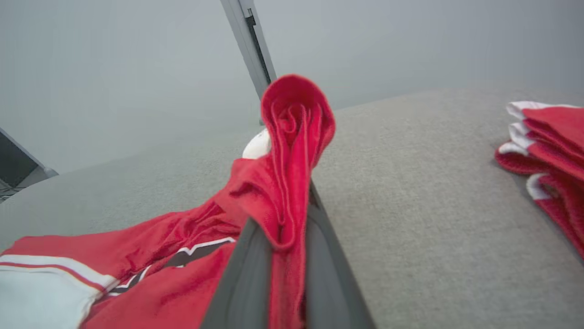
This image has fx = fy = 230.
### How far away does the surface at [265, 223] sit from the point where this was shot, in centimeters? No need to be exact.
7 centimeters

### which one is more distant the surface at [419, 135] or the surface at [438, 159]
the surface at [419, 135]

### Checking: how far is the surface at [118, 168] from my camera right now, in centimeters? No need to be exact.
39 centimeters

